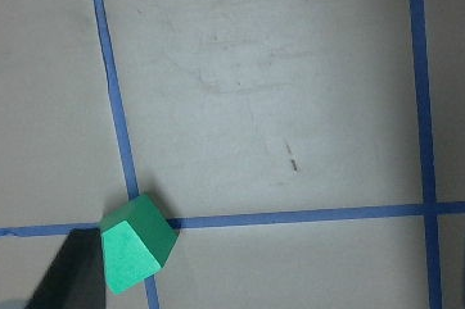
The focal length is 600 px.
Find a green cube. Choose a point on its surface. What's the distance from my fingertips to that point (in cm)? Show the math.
Where the fingertips would meet: pixel (282, 237), depth ≈ 15.9 cm
Green cube: pixel (136, 235), depth ≈ 45.5 cm
Forward = object depth - fingertip depth = 45.5 - 15.9 = 29.6 cm
Right of the fingertips ≈ -8.9 cm
Down from the fingertips ≈ 7.0 cm
Distance = √(forward² + right² + down²) = √(29.6² + (-8.9)² + 7.0²) = 31.7 cm
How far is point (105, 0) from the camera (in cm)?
46.8
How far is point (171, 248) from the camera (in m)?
0.49
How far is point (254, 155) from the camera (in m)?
0.48
